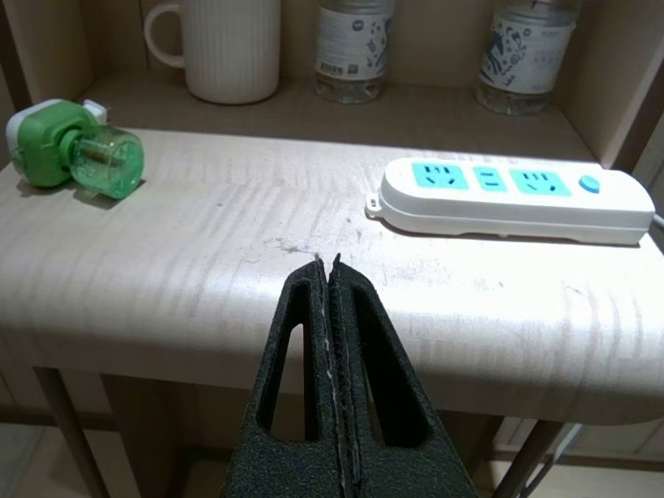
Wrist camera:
<question>After rotating the picture a whole turn, is the power strip on the left or right of the mug?</question>
<answer>right</answer>
<question>Imagine looking back at the camera from the far side of the scene. Would the power strip be on your left or right compared to the mug?</question>
<answer>left</answer>
<question>Scanning this photo from bottom to top, which do you reach first, the power strip or the mug?</question>
<answer>the power strip</answer>
<question>If this picture were rotated 90 degrees clockwise, which of the power strip or the mug would be further left?</question>
<answer>the power strip</answer>
